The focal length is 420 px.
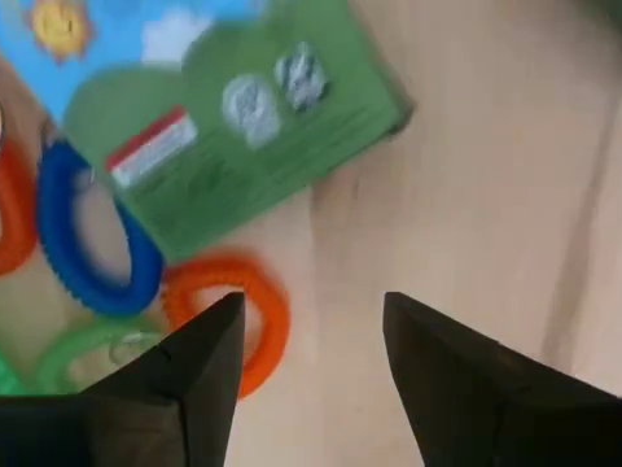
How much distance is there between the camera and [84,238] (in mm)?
141

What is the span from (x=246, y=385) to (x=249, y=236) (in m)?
0.059

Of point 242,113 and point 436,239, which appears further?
point 436,239

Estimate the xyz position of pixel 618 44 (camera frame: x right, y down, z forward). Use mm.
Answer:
(89, -54, 127)

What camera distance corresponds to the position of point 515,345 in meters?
0.163

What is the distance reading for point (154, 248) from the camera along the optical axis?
13.6 cm

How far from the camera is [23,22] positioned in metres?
0.094

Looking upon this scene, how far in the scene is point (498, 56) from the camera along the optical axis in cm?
12.7

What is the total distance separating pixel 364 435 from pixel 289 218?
0.330 ft

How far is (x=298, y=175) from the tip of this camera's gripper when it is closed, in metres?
0.035

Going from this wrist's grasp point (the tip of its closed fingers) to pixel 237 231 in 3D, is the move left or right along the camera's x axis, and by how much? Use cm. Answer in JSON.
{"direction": "left", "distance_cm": 2.8}

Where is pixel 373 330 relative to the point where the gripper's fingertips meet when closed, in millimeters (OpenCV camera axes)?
(20, 17, 49)

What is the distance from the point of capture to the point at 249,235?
0.143 metres

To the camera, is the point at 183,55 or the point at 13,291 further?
the point at 13,291

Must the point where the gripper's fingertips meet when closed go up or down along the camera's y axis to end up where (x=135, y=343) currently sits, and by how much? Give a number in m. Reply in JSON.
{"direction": "down", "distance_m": 0.022}

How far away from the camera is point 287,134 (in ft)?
0.351

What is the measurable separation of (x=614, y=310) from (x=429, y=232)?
0.253 ft

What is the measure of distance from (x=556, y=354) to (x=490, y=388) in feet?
0.399

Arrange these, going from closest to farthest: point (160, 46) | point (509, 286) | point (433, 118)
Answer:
point (160, 46)
point (433, 118)
point (509, 286)

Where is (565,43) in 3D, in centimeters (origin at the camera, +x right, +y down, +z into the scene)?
(7.3, -5.5, 12.6)

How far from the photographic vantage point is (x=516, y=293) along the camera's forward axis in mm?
155

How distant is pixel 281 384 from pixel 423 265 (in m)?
0.072

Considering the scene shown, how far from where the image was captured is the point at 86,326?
0.150 metres

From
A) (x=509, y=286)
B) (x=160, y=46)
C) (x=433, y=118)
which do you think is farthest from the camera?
(x=509, y=286)

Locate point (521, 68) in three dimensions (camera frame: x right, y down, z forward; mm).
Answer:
(62, -49, 128)

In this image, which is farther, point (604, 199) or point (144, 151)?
point (604, 199)

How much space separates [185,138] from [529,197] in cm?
11.0
